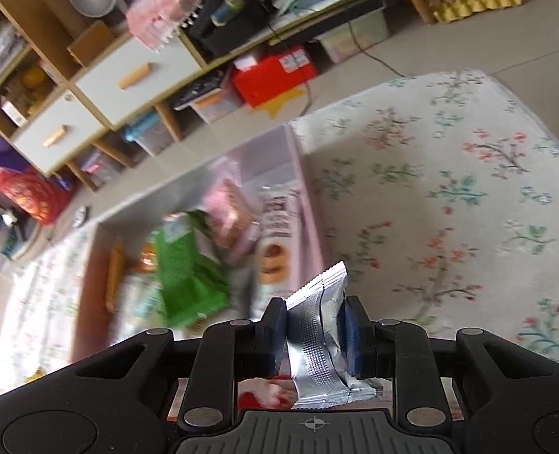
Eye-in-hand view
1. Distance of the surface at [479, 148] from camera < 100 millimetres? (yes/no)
no
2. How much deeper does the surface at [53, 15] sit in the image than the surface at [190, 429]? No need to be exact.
860 millimetres
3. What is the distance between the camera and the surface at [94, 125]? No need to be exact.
1101 millimetres
